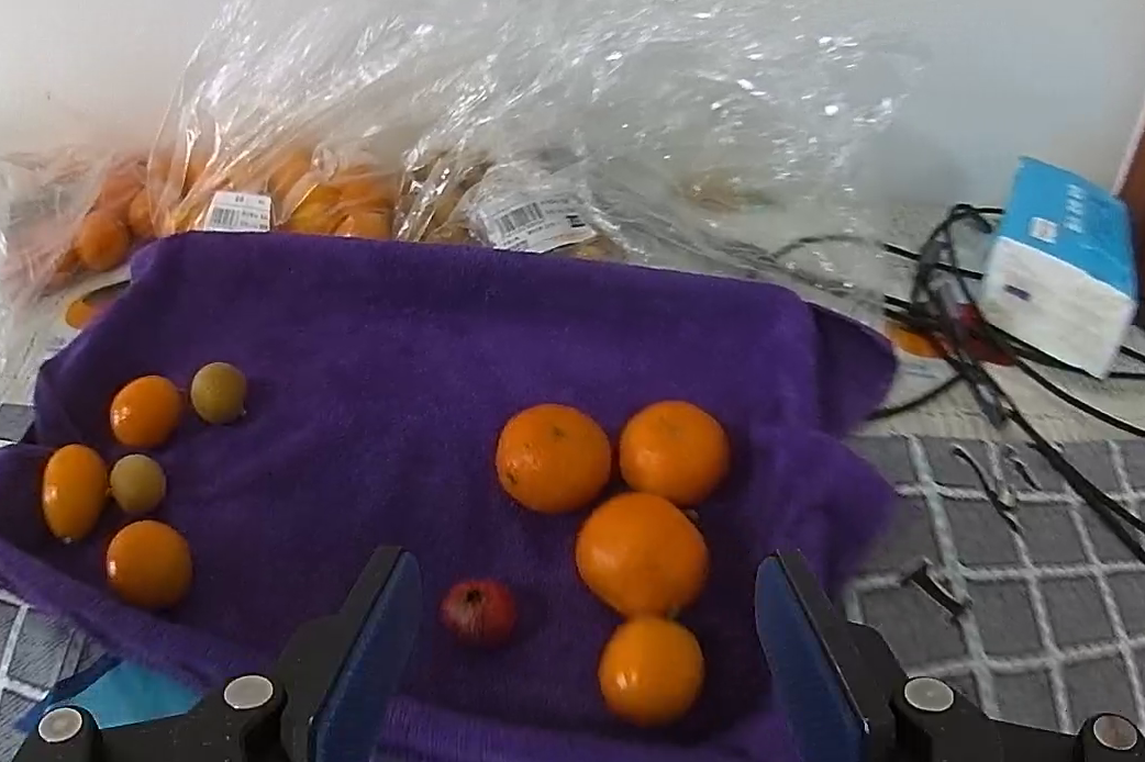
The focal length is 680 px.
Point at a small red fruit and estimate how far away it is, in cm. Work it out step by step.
Position in the image: (479, 613)
Edges: (440, 605), (517, 619)
Span in pixels = sqrt((517 - 440)^2 + (619 - 605)^2) = 78 px
Real span: about 2.5 cm
Depth = focal length * real span / span in pixels = 680 * 2.5 / 78 = 21.8 cm
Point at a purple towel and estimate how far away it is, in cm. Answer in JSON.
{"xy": [388, 360], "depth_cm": 29.9}
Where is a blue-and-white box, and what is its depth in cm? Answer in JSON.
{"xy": [1059, 271], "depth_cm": 28.4}
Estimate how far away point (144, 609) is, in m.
0.199
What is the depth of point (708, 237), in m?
0.334
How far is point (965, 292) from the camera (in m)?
0.336
